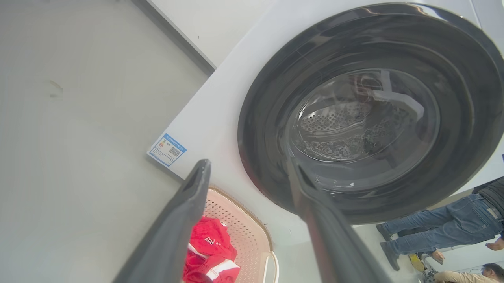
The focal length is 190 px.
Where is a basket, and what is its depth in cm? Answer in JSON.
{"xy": [251, 239], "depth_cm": 56.1}
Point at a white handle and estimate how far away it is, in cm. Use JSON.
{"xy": [272, 256], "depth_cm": 52.2}
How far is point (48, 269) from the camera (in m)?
0.318
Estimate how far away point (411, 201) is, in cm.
40.5
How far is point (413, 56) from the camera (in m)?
0.281
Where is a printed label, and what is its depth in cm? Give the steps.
Position in the image: (167, 151)
Edge pixels: (157, 142), (176, 158)
Size in the image = √((176 - 157)² + (158 - 142)²) = 25 px
True size ≈ 6.5 cm
Distance = focal length · true size / size in the image = 190 · 6.5 / 25 = 49.4 cm
